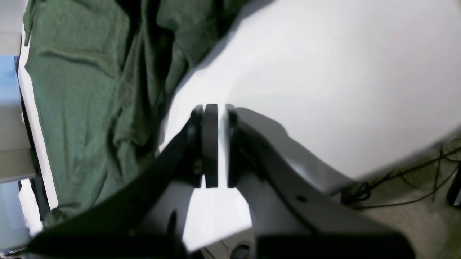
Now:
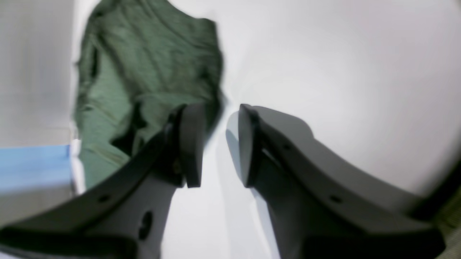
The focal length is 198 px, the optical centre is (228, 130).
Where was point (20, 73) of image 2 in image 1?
out of view
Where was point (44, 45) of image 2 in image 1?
out of view
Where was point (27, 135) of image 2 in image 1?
out of view
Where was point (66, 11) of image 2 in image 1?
out of view
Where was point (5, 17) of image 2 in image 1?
out of view
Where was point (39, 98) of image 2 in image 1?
out of view
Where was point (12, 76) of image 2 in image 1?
out of view
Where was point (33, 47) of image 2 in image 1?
out of view
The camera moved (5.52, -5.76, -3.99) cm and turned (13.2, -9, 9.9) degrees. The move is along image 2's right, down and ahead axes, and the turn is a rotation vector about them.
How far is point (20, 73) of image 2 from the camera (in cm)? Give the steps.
Match in image 1: out of view, so can't triangulate
Depth by eye ≈ 56.7 cm
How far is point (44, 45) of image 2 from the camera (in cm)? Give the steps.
Match in image 1: out of view, so can't triangulate
Depth by eye ≈ 56.3 cm
